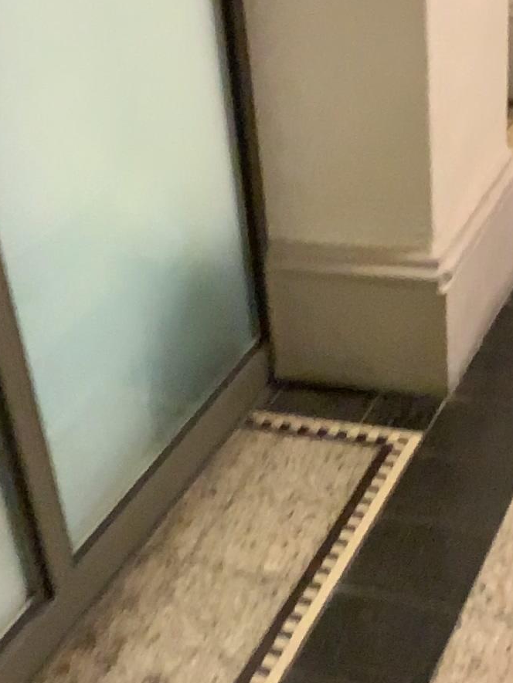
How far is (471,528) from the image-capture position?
2.04m

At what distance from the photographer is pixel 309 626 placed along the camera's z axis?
186cm

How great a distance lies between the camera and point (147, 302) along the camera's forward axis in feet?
6.81

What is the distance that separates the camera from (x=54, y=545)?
5.99 feet

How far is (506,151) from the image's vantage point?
3142 mm

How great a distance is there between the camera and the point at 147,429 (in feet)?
7.00

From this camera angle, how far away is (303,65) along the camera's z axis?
7.21 feet

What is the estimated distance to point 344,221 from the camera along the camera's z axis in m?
2.30

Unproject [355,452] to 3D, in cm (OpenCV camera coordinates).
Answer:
(19, 21, 228)

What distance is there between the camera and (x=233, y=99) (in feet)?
7.46

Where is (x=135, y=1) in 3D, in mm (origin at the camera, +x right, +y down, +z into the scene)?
(-191, -537, 1958)
